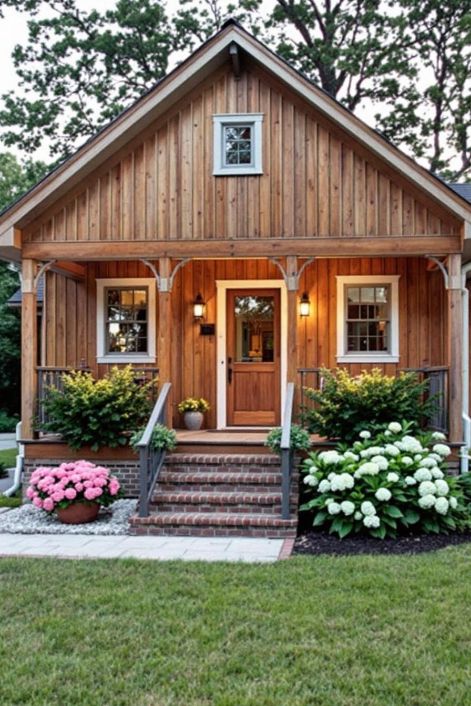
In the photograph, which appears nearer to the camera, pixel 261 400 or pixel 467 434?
pixel 467 434

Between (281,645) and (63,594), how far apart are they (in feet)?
6.07

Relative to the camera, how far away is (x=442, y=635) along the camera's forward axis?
156 inches

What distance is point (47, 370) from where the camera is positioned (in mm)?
8758

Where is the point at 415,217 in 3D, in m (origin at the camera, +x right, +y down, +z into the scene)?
(2.40, -1.81, 8.39)

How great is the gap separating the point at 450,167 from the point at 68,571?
1993 centimetres

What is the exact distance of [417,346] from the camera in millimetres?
9734

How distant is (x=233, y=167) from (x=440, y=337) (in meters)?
4.05

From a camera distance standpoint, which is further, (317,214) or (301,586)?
(317,214)

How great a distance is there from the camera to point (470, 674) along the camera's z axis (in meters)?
3.46

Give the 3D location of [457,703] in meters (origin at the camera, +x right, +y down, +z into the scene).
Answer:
(1.11, 1.76, 3.17)

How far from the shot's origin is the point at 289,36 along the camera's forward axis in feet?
68.7

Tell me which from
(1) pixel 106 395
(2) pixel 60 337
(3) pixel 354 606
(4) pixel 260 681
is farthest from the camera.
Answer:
(2) pixel 60 337

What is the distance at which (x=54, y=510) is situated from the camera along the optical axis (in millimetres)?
7586

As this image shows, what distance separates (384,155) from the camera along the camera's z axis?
8.03 metres

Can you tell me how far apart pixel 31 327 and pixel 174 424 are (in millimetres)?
2785

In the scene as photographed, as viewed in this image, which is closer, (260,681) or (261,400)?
(260,681)

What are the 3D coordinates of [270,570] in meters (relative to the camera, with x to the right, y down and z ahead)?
(0.30, 1.86, 5.38)

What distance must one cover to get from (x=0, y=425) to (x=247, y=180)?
16.0 meters

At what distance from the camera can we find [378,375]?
8258 millimetres

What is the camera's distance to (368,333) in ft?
32.5

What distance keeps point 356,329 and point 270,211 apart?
2513mm

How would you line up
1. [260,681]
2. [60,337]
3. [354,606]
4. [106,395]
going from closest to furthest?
[260,681]
[354,606]
[106,395]
[60,337]
